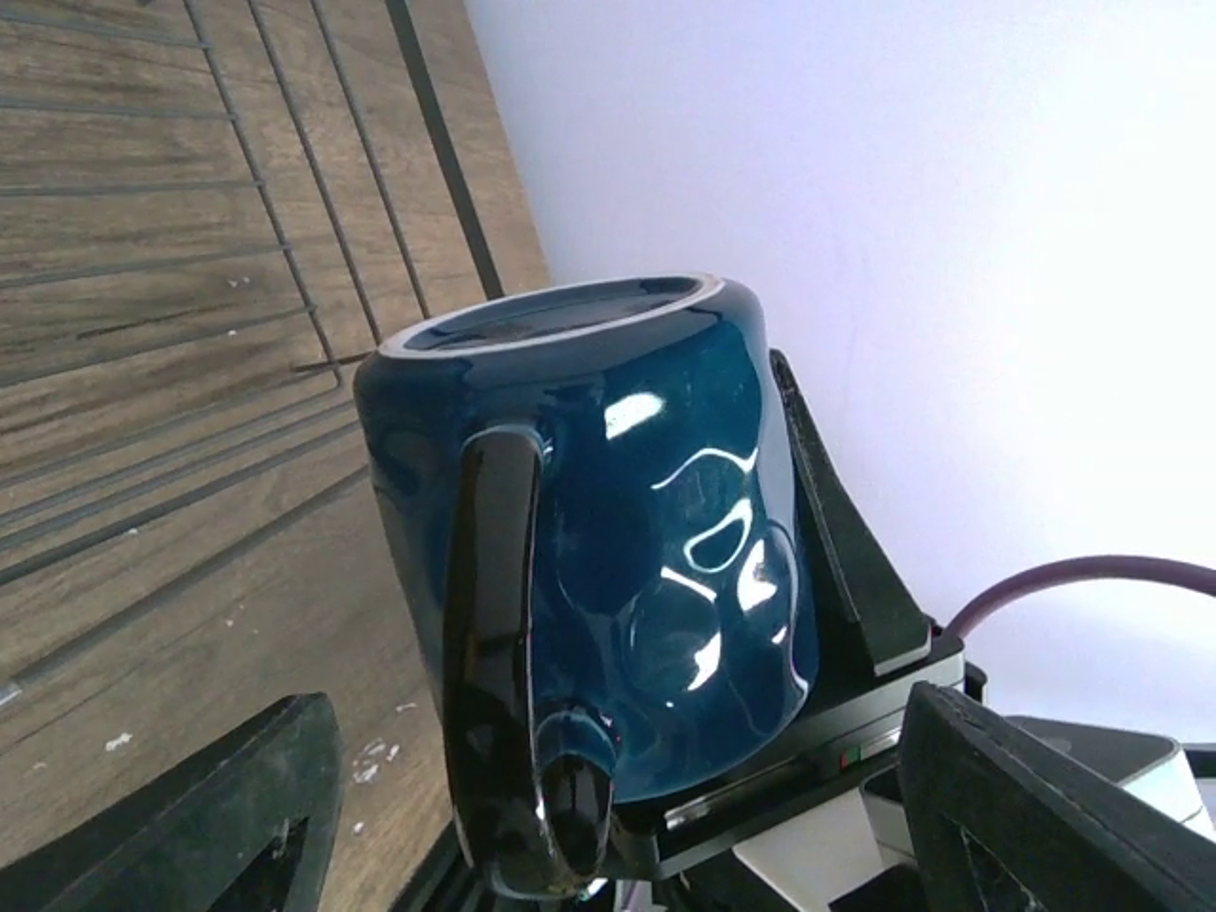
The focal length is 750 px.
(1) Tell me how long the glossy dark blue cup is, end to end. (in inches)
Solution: 4
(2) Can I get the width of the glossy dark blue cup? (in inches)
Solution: 3
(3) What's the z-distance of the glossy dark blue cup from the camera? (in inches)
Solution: 5
